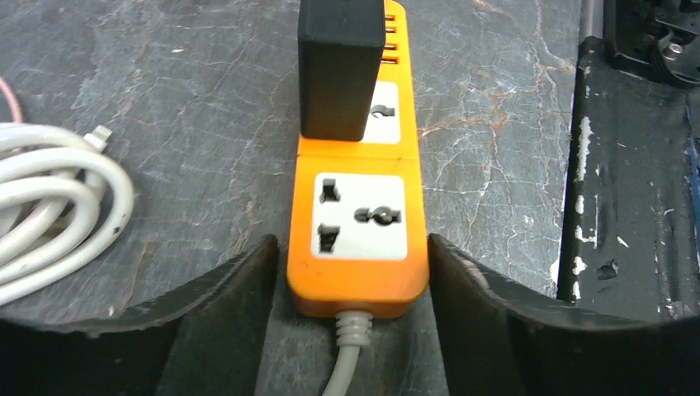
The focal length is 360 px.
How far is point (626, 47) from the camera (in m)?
0.226
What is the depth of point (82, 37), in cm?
19.7
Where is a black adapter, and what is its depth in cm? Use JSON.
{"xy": [341, 36], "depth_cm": 10.4}
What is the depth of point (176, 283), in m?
0.143
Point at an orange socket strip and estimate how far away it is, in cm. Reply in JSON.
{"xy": [358, 270], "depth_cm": 12.0}
